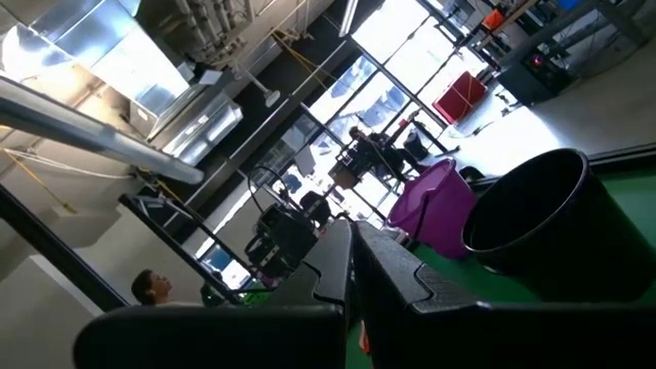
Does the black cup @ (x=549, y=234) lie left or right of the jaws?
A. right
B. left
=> A.
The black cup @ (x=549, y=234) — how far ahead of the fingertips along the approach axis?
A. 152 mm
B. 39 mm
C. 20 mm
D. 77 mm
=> A.
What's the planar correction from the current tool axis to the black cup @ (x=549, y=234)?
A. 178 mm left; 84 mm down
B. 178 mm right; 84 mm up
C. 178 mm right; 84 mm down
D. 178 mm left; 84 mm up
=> C.
